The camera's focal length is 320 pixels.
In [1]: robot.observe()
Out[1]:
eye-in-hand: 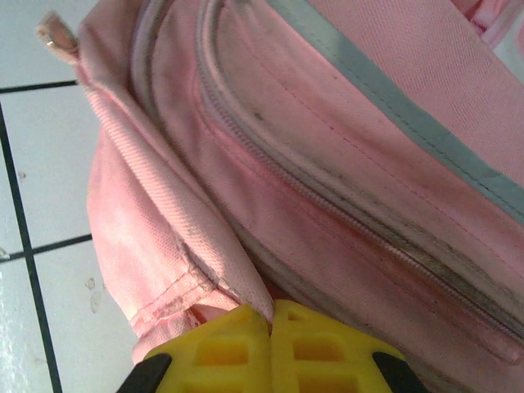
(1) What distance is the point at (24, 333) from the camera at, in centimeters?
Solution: 17.2 cm
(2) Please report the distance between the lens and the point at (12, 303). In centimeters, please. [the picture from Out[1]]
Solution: 17.3 cm
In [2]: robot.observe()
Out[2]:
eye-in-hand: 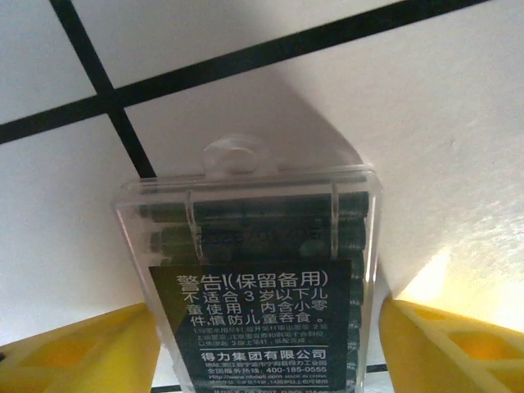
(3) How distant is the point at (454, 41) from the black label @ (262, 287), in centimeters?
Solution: 6.2 cm
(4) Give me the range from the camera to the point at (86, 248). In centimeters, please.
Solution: 8.7 cm
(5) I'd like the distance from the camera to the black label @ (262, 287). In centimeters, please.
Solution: 7.5 cm
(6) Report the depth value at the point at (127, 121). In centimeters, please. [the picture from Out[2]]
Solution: 6.8 cm
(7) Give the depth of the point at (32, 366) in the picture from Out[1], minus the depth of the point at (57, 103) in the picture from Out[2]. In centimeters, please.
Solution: 10.3 cm
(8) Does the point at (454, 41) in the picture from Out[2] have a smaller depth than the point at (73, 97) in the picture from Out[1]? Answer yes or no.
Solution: Yes
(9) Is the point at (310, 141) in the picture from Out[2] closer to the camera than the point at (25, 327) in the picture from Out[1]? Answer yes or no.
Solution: Yes
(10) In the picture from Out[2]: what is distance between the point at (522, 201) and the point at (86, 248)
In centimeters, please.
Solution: 10.7 cm
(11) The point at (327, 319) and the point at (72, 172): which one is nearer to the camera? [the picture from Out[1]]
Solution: The point at (327, 319)
